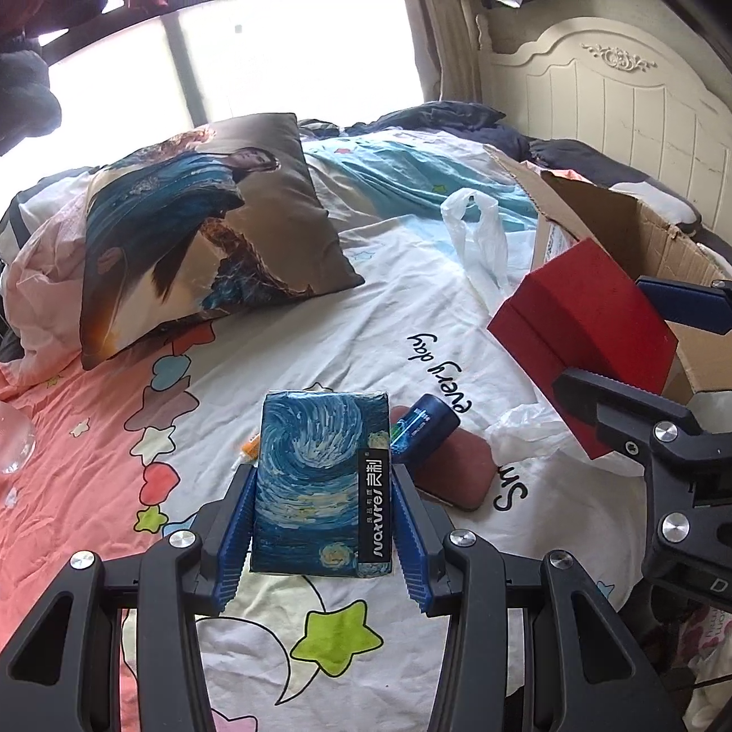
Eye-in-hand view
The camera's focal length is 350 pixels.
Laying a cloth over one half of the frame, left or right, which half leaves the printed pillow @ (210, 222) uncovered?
Right.
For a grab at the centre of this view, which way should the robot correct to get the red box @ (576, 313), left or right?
Right.
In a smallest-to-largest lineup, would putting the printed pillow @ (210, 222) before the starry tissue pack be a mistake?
Yes.
